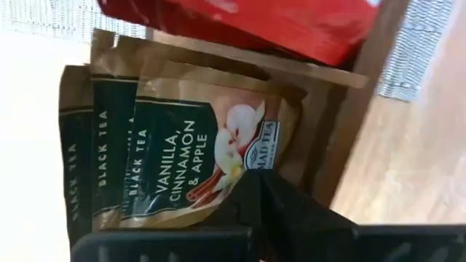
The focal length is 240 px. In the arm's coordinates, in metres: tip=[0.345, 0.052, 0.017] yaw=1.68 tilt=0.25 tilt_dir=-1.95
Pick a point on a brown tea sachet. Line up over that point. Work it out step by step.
Brown tea sachet: at (76, 159)
Where the gripper would land: (261, 160)
Offset right in the picture ≈ -0.061 m
Offset up in the picture ≈ 0.016 m
Picture right, in the arm's axes = (cos(yaw), sin(yaw)) = (cos(1.68), sin(1.68)) = (-0.109, 0.994)
Picture up, in the arm's axes = (-sin(yaw), cos(yaw)) = (-0.994, -0.109)
Move = offset right × picture right + offset up × picture up = -0.061 × (-0.109, 0.994) + 0.016 × (-0.994, -0.109) = (-0.009, -0.062) m
Target = tip + move = (0.345, 0.052) + (-0.009, -0.062) = (0.336, -0.010) m
Distance to move = √((-0.009)² + (-0.062)²) = 0.063 m
Already lined up (within 0.02 m)? 0.063 ≥ 0.02, so no
